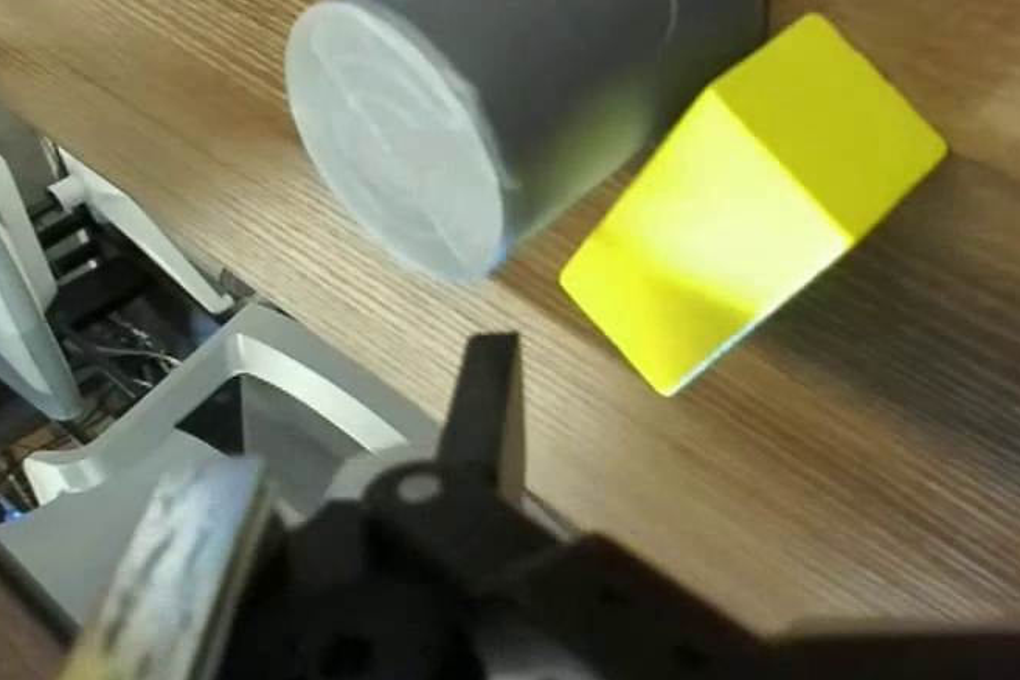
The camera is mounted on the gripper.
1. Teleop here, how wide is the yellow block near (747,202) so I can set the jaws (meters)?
0.029 m
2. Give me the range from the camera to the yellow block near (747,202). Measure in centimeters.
16.0 cm
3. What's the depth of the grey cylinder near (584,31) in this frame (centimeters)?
15.1 cm
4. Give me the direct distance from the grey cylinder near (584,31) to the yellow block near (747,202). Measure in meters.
0.033 m
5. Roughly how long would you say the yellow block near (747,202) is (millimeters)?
62 mm
